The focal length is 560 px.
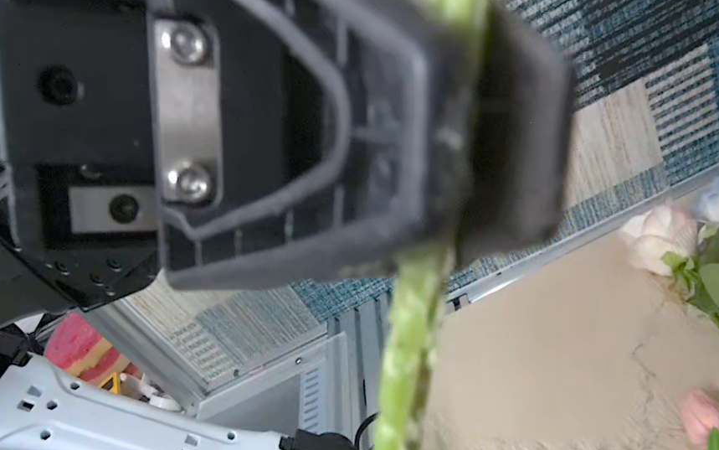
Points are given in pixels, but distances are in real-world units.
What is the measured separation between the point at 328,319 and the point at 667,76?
482 mm

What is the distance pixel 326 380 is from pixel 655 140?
0.46 metres

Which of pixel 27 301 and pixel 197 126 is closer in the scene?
pixel 197 126

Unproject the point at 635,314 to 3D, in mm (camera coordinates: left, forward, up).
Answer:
(-259, 511, -79)

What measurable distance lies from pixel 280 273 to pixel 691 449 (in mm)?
444

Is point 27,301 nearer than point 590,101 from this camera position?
Yes

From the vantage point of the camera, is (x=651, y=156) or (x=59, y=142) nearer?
(x=59, y=142)

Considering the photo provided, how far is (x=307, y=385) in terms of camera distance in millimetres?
682

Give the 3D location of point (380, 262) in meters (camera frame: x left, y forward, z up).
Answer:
(-0.003, 0.064, -0.004)

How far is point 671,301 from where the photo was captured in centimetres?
50.0

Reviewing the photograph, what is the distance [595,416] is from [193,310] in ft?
1.60

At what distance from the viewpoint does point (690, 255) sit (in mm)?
482

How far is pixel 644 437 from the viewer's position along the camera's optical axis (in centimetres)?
43.0

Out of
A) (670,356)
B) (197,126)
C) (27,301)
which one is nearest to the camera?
(197,126)

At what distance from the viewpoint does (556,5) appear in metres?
0.55

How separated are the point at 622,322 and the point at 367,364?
0.28 metres

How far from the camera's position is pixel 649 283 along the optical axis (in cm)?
52.5

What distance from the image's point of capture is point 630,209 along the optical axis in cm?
66.1

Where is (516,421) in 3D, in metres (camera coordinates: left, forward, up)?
(-0.143, 0.500, -0.167)

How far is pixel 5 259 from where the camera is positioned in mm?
240

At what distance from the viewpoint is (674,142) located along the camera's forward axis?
24.77 inches

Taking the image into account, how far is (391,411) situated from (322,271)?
0.060ft

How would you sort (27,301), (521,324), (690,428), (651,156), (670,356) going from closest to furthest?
(27,301), (690,428), (670,356), (521,324), (651,156)
